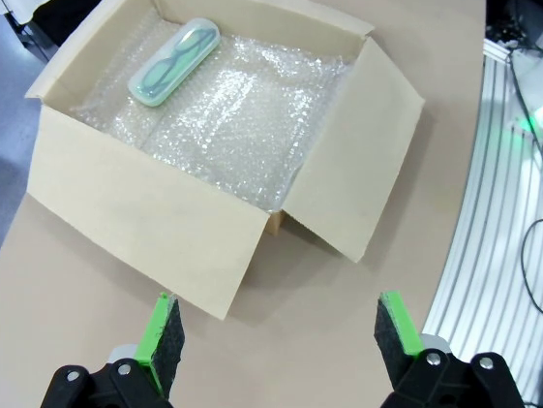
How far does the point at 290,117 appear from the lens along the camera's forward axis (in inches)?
18.01

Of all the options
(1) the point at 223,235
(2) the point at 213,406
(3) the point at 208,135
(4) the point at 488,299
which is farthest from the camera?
(4) the point at 488,299

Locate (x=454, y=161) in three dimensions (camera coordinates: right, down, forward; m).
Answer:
(0.258, -0.060, 0.446)

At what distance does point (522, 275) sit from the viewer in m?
0.529

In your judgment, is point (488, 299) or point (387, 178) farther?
point (488, 299)

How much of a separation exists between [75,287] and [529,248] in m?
0.773

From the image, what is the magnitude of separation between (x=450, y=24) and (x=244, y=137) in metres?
0.437

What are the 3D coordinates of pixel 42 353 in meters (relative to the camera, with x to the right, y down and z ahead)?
(-0.322, 0.210, 0.388)

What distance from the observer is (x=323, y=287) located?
1.335 ft

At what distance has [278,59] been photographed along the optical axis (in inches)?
18.76

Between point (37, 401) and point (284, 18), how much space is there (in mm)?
645

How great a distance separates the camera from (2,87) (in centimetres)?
163.1

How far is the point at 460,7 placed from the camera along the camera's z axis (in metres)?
0.535

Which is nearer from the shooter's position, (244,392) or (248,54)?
(244,392)

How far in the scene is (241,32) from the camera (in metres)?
0.483

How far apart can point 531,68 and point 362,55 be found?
2.109 ft

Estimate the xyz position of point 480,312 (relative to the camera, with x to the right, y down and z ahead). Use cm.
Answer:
(36.6, 18.8, 51.7)

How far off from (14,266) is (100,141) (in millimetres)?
262

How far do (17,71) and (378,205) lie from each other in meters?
2.269

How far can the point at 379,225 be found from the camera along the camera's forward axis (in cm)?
42.5

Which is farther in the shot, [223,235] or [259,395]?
[259,395]

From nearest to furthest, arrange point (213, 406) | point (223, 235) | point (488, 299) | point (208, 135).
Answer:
point (223, 235) → point (213, 406) → point (208, 135) → point (488, 299)

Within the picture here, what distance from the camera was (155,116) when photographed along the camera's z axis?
1.535 feet
